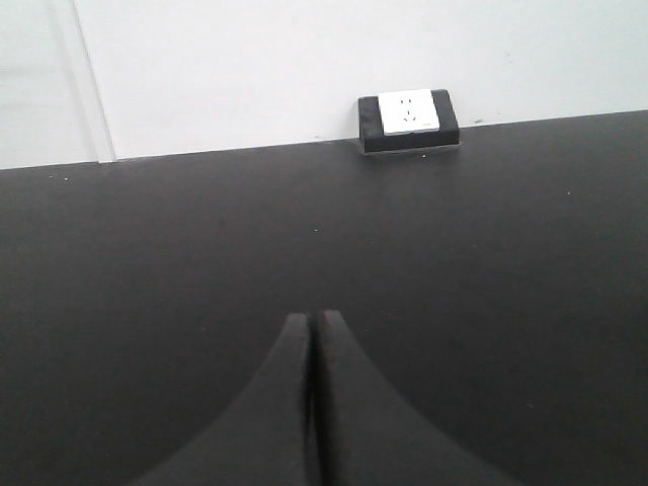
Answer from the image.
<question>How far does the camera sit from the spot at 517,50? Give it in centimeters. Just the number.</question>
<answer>80.3</answer>
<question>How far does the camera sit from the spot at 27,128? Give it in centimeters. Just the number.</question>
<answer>82.6</answer>
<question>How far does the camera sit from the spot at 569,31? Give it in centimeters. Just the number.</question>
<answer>79.4</answer>
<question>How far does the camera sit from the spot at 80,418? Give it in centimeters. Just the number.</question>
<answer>31.6</answer>
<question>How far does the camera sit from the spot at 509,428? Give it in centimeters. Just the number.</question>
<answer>28.5</answer>
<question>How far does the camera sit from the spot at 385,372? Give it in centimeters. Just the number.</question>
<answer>33.4</answer>
